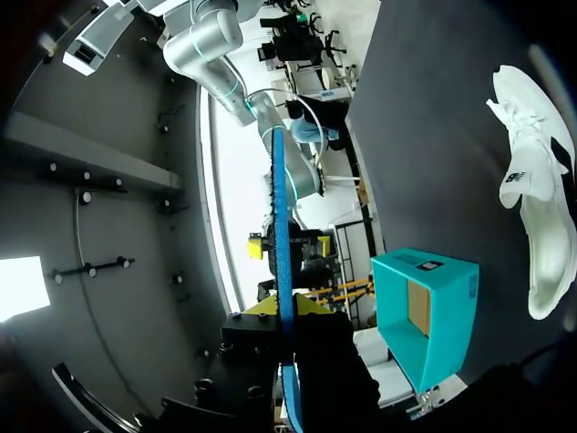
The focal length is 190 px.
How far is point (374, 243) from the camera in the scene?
296.6 centimetres

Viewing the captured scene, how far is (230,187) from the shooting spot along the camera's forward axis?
3.257m

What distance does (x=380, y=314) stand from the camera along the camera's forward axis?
578 mm

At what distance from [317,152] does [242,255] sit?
2056mm

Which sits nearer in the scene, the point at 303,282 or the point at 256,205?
the point at 303,282

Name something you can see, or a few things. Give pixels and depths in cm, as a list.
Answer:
- insole (282, 253): 8.3 cm

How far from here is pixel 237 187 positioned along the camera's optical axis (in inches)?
127.54

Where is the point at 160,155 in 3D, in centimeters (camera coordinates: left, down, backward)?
(227.1, -110.3, -276.5)

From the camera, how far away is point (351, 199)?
3055 millimetres

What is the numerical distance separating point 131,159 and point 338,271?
10.438 feet

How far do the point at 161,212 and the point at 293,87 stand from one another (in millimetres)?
3064

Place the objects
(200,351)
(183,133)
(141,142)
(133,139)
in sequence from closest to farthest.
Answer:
1. (133,139)
2. (141,142)
3. (200,351)
4. (183,133)

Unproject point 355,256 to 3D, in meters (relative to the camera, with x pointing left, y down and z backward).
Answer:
(-1.093, 0.655, -2.986)

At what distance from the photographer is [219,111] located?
132.47 inches

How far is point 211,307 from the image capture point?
2.875 m

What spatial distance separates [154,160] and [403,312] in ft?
11.833

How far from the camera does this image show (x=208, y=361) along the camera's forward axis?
256.6 centimetres

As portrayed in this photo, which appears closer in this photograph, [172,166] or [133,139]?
[133,139]
